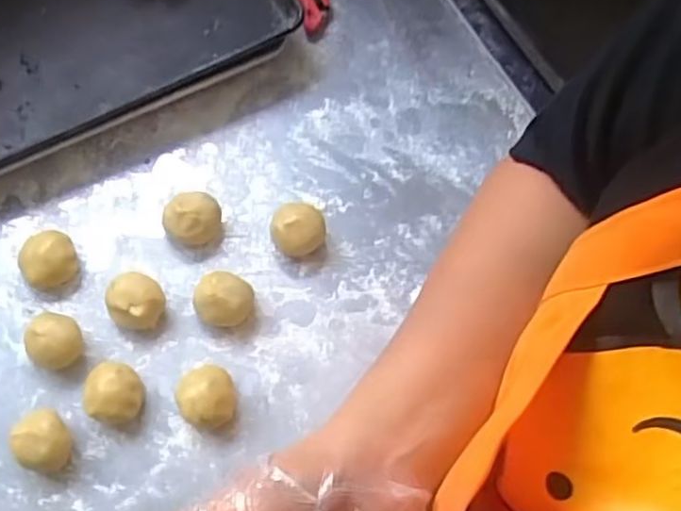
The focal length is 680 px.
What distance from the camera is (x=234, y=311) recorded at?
651mm

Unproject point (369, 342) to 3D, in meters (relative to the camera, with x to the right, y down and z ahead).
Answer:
(0.026, 0.091, 0.699)

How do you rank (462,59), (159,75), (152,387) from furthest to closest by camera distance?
(462,59), (159,75), (152,387)

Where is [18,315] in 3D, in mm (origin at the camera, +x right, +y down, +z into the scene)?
(-330, 61, 651)

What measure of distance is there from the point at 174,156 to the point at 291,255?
0.578 ft

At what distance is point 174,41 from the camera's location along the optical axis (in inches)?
29.91

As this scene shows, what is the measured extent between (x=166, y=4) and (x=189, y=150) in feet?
0.590

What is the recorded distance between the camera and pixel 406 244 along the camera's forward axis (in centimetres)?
74.3

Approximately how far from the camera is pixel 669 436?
262mm

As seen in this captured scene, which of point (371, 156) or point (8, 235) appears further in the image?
point (371, 156)

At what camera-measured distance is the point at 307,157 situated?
769mm

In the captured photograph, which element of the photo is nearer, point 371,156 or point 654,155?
point 654,155

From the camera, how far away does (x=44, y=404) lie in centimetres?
62.3

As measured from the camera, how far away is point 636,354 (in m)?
0.267

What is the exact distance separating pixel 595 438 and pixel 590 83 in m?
0.178

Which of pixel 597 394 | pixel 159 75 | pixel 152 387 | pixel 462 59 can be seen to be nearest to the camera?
pixel 597 394

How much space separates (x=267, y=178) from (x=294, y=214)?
0.078m

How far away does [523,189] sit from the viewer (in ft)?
1.360

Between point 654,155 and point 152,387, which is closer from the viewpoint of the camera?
point 654,155

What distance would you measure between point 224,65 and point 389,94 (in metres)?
0.192

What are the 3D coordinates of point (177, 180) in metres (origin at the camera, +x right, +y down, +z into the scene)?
(-0.178, -0.079, 0.727)

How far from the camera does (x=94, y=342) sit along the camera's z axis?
0.653 meters

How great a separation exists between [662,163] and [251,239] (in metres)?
0.490
